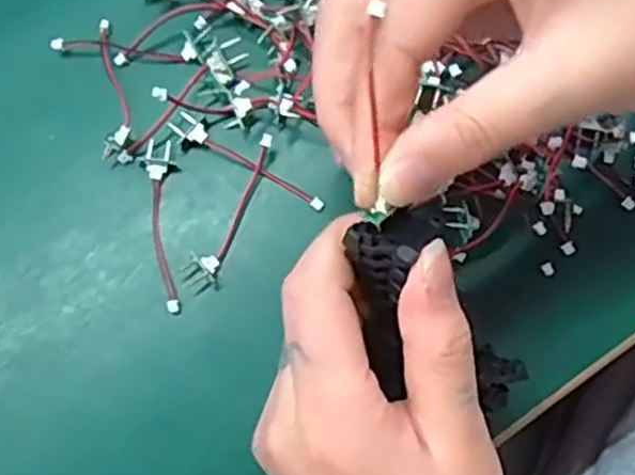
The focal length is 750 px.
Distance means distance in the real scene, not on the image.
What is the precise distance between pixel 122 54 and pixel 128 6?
21mm

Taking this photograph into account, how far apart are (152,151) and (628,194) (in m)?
0.188

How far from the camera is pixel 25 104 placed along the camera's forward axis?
307 millimetres

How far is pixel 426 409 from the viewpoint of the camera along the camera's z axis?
0.212 metres

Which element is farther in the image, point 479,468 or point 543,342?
point 543,342

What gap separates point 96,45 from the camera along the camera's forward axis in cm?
30.9

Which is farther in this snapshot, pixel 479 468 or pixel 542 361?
pixel 542 361

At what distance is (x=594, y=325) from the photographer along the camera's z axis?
28.7 cm

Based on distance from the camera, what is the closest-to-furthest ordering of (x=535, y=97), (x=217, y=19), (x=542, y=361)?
(x=535, y=97) < (x=542, y=361) < (x=217, y=19)

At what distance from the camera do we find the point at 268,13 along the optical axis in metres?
0.302

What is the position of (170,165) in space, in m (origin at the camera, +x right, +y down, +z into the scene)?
(-0.058, -0.028, 0.297)

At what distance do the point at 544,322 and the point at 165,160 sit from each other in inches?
6.33

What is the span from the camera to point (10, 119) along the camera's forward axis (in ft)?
1.004

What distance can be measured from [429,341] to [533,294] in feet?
0.321

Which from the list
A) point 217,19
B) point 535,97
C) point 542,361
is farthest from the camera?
point 217,19

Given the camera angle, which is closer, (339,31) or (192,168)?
(339,31)

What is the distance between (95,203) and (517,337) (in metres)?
0.172

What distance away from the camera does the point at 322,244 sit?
215 mm

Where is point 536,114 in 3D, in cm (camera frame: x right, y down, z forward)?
(5.6, -3.1, 18.9)

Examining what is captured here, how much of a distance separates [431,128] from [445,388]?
0.073 metres

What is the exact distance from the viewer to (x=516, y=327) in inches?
11.27

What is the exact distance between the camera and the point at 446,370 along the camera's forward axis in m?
0.208

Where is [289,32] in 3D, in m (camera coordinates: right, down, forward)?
(-0.011, -0.082, 0.302)
